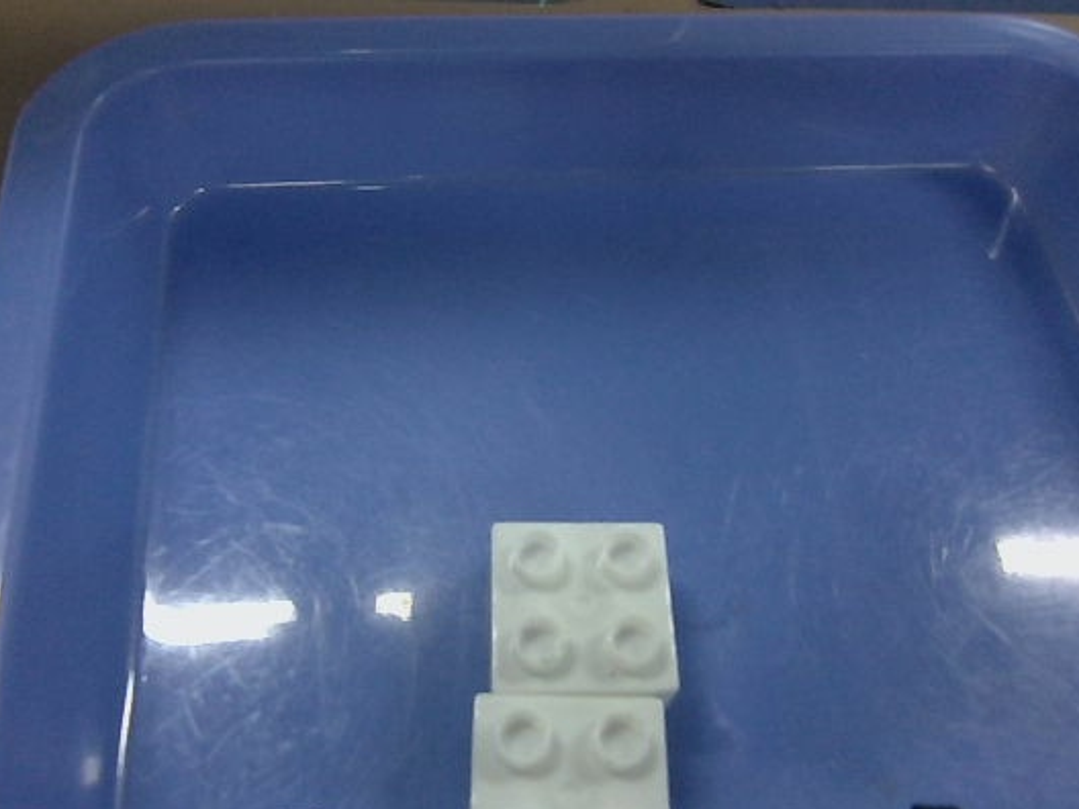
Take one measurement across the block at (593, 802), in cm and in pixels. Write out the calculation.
True span ≈ 3.2 cm
Edges: (471, 802), (667, 802)
Span in pixels = 667 − 471 = 196 px
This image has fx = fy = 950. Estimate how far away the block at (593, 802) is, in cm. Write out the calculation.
Distance = focal length × true span / span in pixels = 950 × 3.2 / 196 = 15.5 cm
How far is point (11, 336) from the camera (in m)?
0.175
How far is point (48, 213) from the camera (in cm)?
19.0
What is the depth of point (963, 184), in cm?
25.2
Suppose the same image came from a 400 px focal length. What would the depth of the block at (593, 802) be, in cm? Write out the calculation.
Distance = focal length × true span / span in pixels = 400 × 3.2 / 196 = 6.5 cm
